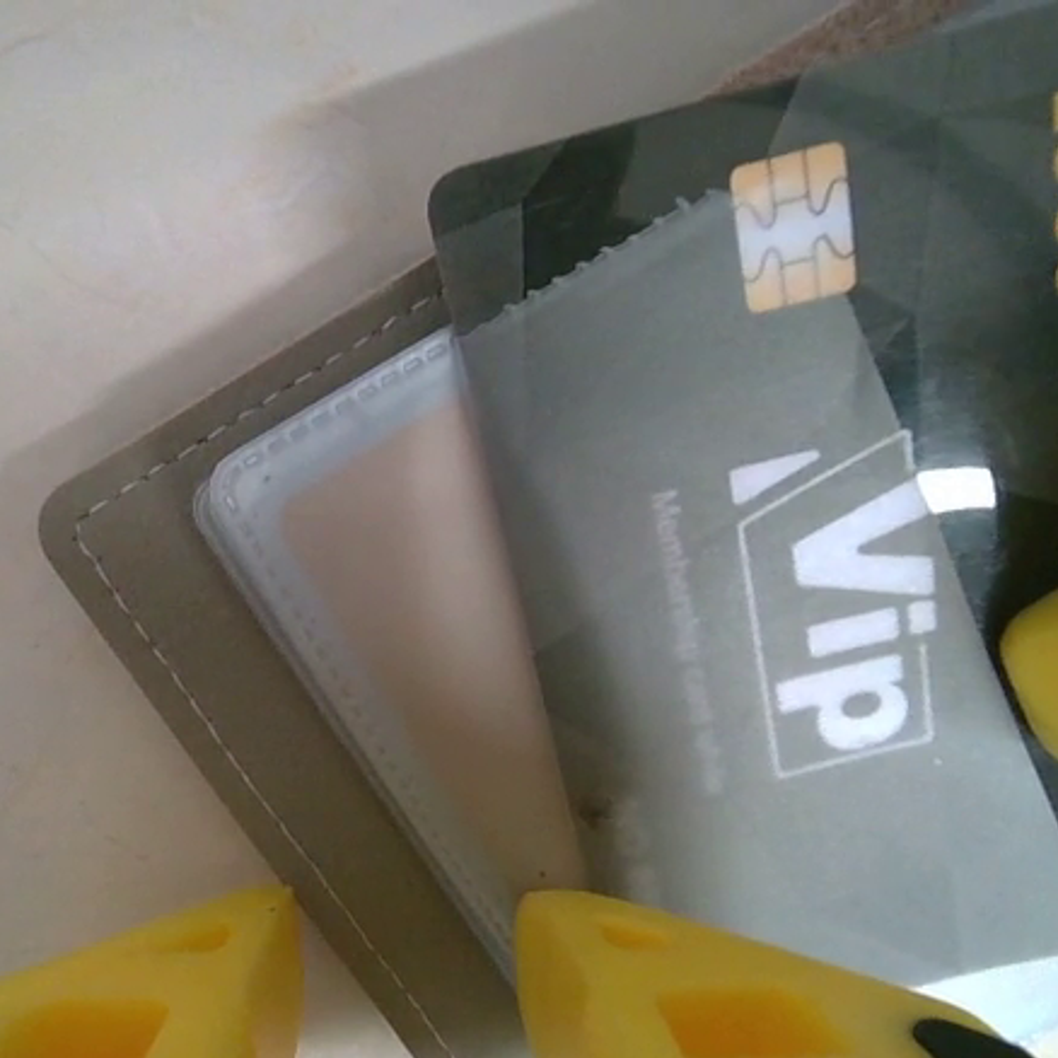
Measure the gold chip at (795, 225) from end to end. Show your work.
Real span ~ 1.1 cm
Edges: (786, 156), (805, 302)
Apparent span = sqrt((805 - 786)**2 + (302 - 156)**2) = 147 px
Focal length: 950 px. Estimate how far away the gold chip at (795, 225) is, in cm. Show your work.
Distance = focal length * real span / apparent span = 950 * 1.1 / 147 = 7.1 cm
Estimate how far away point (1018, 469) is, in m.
0.08
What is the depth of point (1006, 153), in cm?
6.8
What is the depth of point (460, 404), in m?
0.08
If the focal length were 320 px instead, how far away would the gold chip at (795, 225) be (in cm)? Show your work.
Distance = focal length * real span / apparent span = 320 * 1.1 / 147 = 2.4 cm
